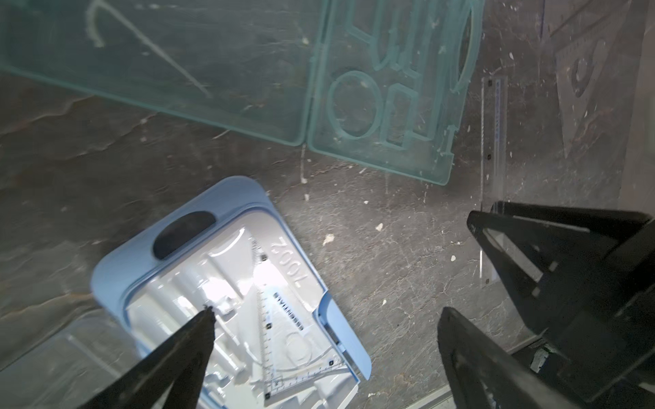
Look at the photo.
**Question:** Would an on-camera flash light the loose set square @ (566,88) more strongly than the boxed set square @ (279,318)?
**Answer:** no

**Question:** After rotating the picture half a turn, is the loose set square @ (566,88) on the right or left of the boxed set square @ (279,318)?
**Answer:** left

**Question:** If the boxed set square @ (279,318) tows the loose set square @ (566,88) behind it, which way is the pair heading in the image, left or right?
**Answer:** left

**Question:** If you set aside whichever of the boxed set square @ (279,318) and the loose set square @ (566,88) is farther from the camera, is the boxed set square @ (279,318) what remains?
**Answer:** yes

